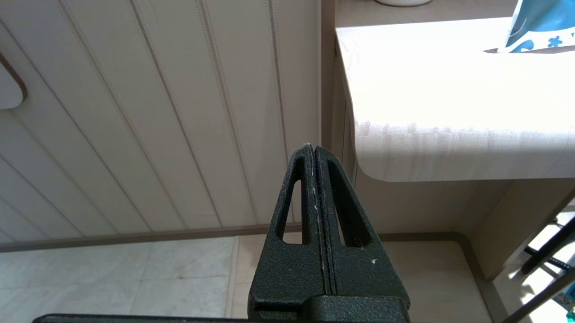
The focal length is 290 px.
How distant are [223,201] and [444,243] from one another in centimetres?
78.3

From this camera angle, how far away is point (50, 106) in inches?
28.06

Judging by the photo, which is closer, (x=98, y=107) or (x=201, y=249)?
(x=98, y=107)

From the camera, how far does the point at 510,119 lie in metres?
0.248

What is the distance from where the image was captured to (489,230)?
2.854 ft

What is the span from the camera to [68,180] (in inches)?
36.43

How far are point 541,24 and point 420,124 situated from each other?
17.3 centimetres

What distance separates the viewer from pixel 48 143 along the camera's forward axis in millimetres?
803

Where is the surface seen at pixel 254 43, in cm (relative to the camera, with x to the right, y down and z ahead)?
(-7.0, -24.7, 59.4)

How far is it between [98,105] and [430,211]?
3.282 ft

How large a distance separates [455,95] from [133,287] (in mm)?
1200

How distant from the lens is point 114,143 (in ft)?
2.638

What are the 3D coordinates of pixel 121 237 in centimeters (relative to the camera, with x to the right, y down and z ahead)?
(-68.3, 30.1, 118.5)

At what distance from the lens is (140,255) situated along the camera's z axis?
1.152 m

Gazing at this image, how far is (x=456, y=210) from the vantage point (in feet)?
3.032

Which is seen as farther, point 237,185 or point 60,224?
point 60,224

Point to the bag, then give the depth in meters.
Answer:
(539, 27), 0.289 meters
